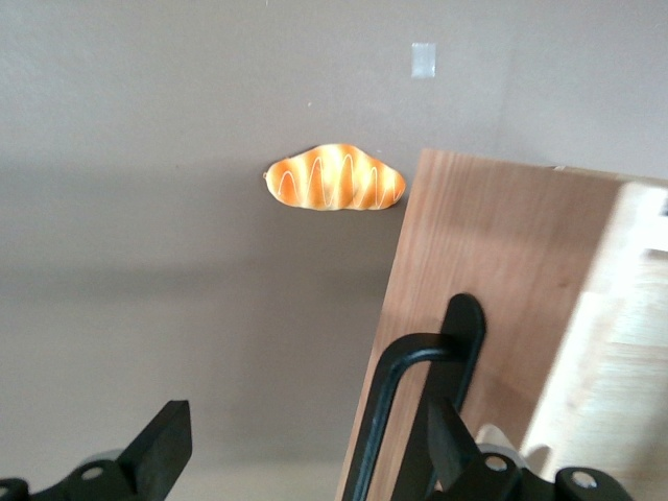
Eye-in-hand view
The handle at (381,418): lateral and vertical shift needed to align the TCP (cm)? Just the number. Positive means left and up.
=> (-3.1, -1.9)
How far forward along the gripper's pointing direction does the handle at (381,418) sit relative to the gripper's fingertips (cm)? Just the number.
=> 0.8
